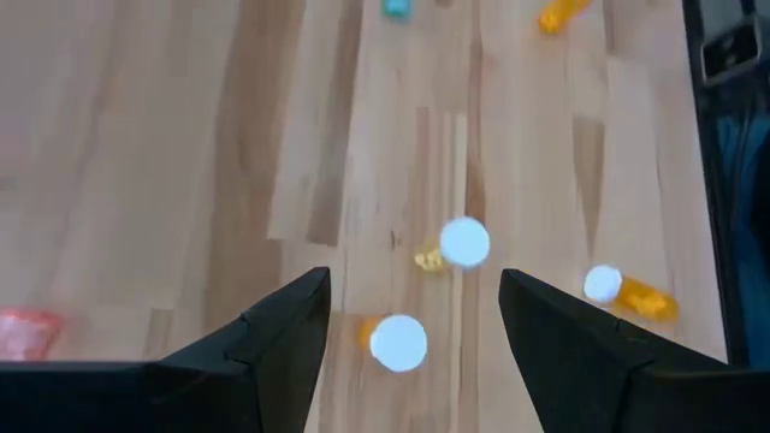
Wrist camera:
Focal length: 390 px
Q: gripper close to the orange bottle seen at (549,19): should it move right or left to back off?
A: left
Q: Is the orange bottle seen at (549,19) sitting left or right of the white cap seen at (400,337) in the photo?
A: right
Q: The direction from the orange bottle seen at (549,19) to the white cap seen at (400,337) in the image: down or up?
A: down
